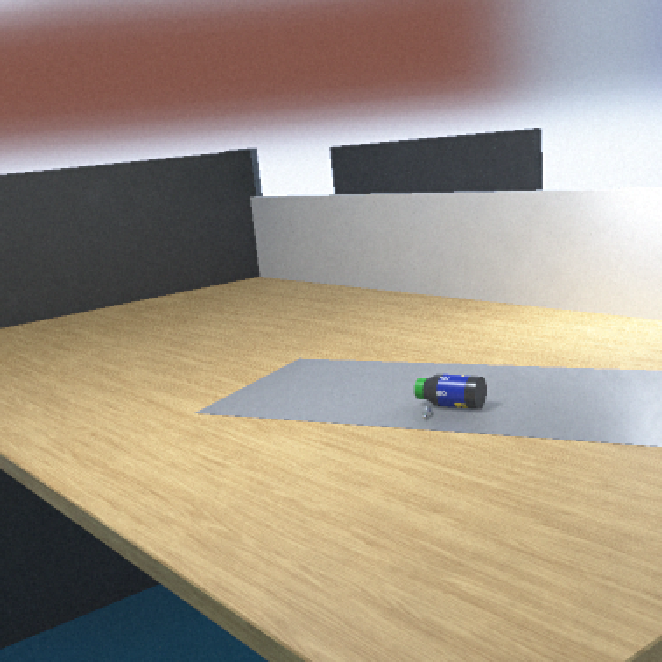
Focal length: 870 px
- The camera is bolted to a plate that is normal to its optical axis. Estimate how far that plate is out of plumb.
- About 12 deg
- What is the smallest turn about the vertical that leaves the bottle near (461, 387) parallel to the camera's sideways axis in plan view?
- About 31 deg
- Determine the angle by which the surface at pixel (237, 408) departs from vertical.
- About 90 deg
